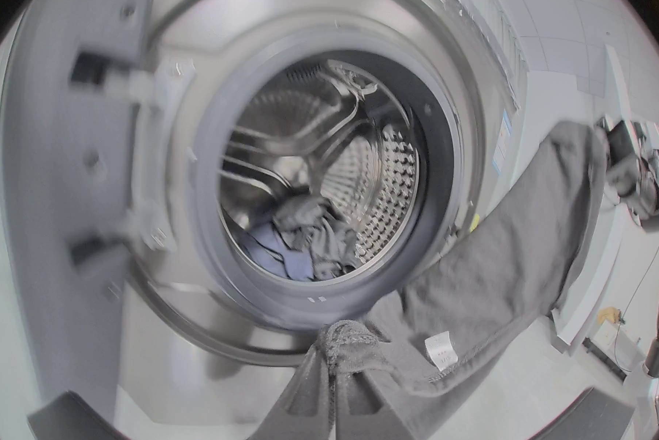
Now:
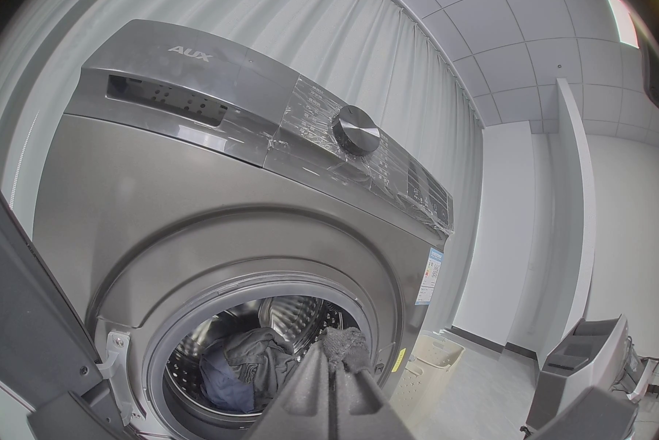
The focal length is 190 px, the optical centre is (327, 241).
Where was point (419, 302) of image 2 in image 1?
[494, 163]
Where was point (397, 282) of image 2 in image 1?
[482, 120]
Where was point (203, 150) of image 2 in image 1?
out of view
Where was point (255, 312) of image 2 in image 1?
[307, 183]
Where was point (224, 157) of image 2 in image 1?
out of view
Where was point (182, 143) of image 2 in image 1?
out of view
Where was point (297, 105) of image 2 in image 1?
out of view
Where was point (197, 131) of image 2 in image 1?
out of view
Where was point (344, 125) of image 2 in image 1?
out of view
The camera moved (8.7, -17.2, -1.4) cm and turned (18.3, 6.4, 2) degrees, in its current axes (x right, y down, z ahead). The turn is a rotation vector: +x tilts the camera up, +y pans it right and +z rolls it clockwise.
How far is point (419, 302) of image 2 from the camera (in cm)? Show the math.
Match in image 1: (494, 163)
Lens distortion: too large to triangulate
Depth ≈ 32.8 cm
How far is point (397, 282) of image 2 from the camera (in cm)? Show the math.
Match in image 1: (482, 120)
Lens distortion: too large to triangulate
Depth ≈ 28.2 cm
